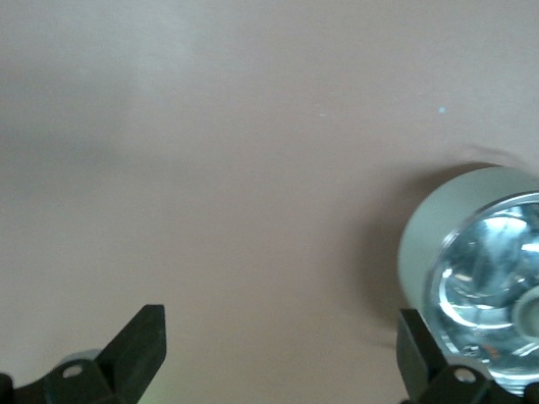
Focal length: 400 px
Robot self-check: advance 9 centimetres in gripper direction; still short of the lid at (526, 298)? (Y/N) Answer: Y.
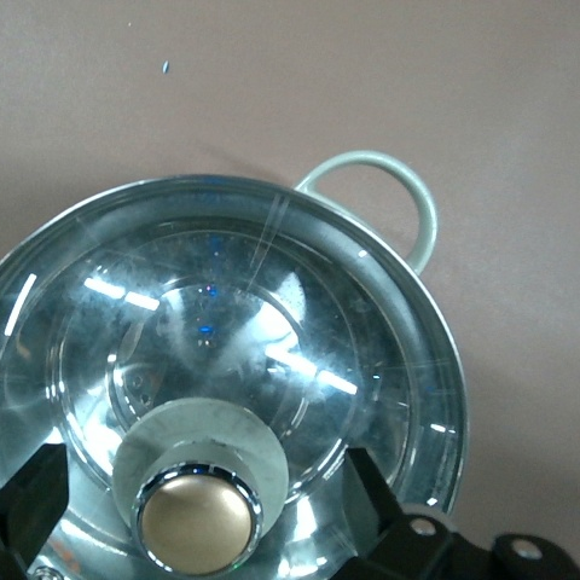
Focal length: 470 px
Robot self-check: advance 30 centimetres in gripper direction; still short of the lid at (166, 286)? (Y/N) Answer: N.
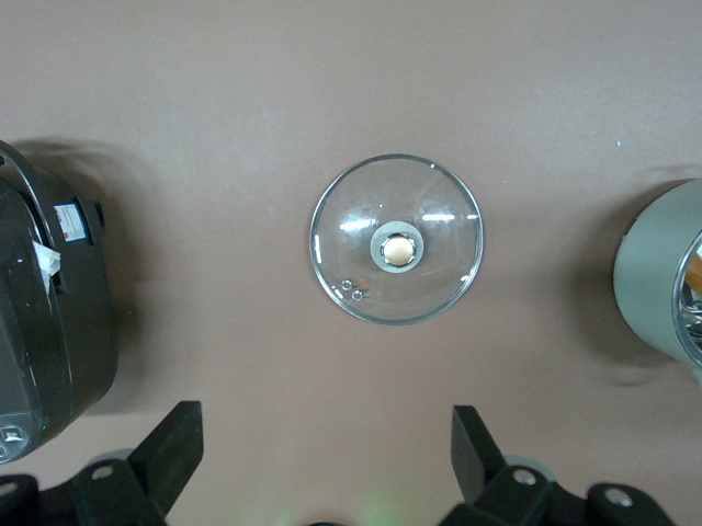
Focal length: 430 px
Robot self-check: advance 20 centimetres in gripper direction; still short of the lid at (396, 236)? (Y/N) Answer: Y.
